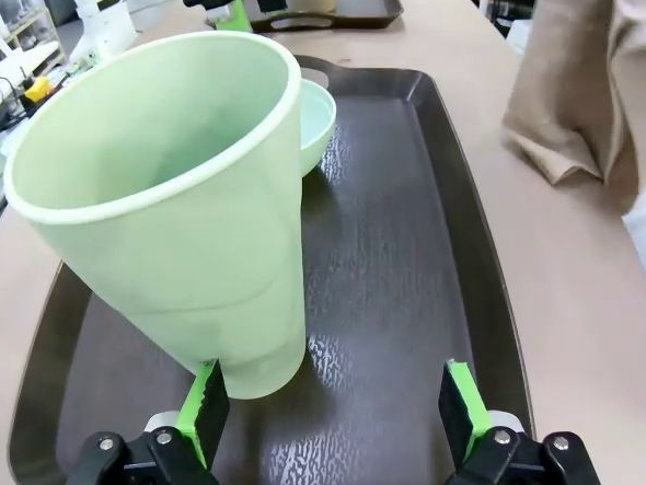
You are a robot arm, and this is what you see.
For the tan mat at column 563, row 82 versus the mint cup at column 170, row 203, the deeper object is the tan mat.
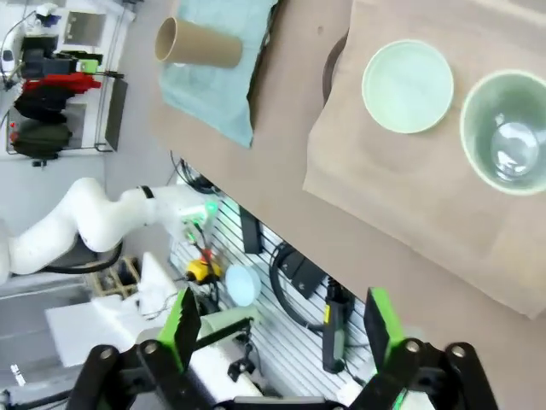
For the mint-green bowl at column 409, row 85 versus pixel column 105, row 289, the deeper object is pixel column 105, row 289.
